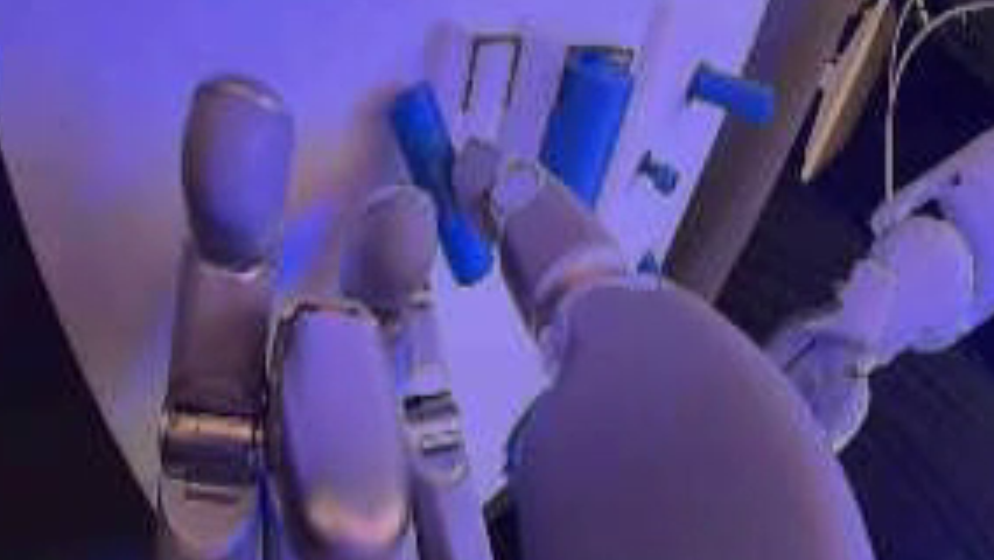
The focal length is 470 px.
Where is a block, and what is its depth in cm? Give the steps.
Location: (593, 113)
Opposite edges: (553, 112), (621, 131)
Size in pixels = √((621 − 553)² + (131 − 112)²) = 71 px
True size ≈ 2.4 cm
Distance from the camera = focal length × true size ÷ size in pixels = 470 × 2.4 ÷ 71 = 15.9 cm
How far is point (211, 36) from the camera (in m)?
0.083
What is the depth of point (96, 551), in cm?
12.3
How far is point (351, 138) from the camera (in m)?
0.123
